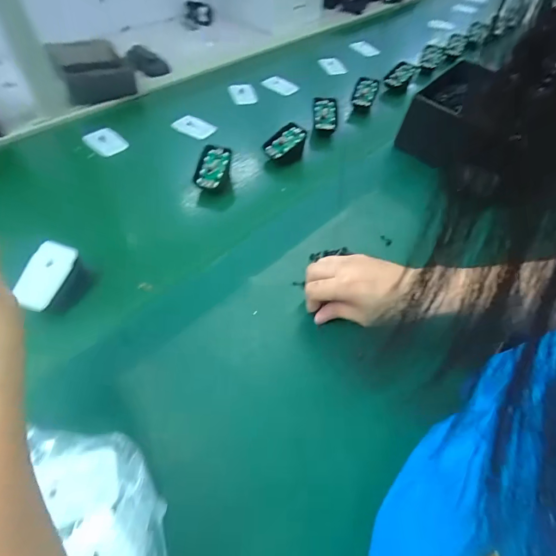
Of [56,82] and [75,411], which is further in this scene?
[56,82]

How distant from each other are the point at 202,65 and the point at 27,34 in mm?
466

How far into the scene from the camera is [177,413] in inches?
12.74

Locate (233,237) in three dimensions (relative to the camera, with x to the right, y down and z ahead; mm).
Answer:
(-90, -82, 685)

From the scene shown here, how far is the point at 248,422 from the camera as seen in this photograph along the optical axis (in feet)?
1.064

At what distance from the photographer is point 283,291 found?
15.32 inches

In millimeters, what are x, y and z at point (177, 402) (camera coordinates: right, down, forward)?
(-98, 121, 328)

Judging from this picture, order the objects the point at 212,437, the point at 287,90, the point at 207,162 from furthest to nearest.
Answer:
the point at 287,90 → the point at 207,162 → the point at 212,437

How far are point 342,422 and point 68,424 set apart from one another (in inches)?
9.65

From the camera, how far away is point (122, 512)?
24.8 cm

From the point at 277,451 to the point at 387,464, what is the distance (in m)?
0.097

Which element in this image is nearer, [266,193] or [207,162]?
[207,162]

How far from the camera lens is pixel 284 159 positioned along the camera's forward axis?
0.524 metres

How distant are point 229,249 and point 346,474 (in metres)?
0.498

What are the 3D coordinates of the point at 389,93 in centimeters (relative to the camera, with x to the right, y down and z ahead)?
(22.8, -37.8, 69.1)

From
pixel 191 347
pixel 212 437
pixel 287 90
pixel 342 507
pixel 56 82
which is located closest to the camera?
pixel 342 507

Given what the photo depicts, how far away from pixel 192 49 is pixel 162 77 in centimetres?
25.0

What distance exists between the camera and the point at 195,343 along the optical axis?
0.351 meters

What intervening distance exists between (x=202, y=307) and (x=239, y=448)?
5.83 inches

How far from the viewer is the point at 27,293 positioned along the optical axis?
1.116ft

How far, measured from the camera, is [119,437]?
0.909ft

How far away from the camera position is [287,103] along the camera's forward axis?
2.226ft

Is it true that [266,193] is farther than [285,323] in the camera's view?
Yes
